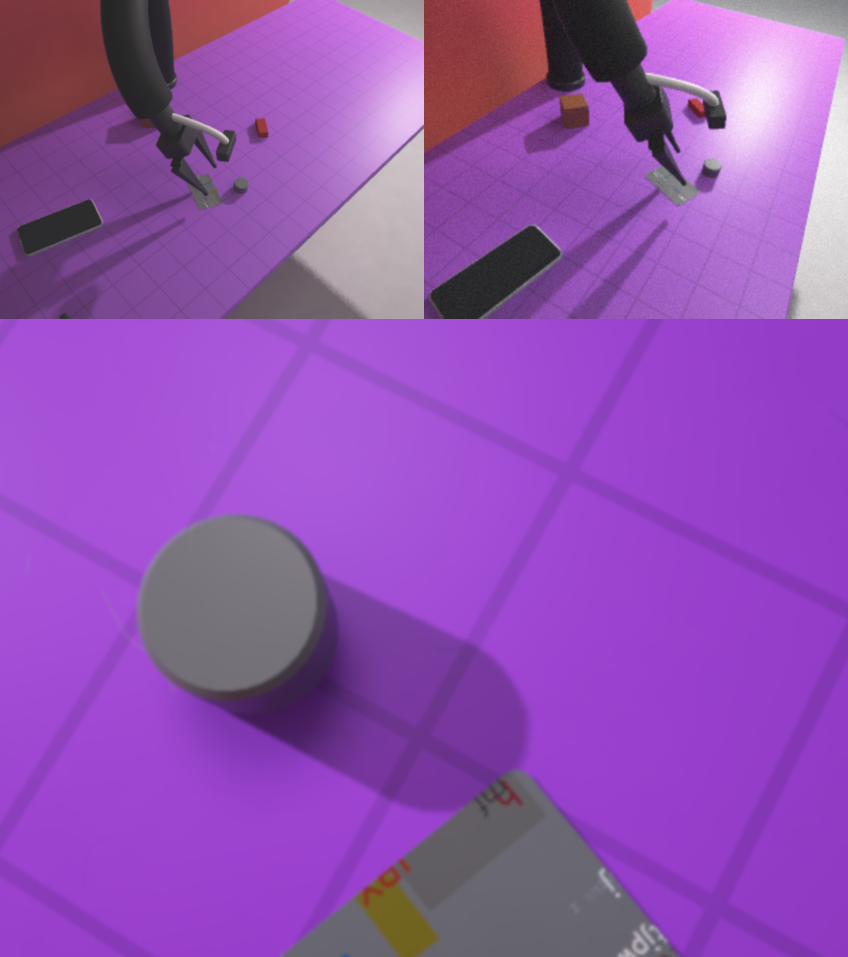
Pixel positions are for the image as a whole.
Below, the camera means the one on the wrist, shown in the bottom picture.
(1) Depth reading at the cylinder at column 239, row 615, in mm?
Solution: 124 mm
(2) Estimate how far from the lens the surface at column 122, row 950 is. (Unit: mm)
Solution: 133 mm
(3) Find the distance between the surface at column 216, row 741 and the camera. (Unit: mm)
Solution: 141 mm
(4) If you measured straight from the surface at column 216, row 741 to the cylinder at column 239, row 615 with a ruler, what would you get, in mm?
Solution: 30 mm
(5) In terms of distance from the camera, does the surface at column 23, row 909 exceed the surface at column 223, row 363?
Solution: nope
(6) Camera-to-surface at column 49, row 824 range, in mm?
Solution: 137 mm
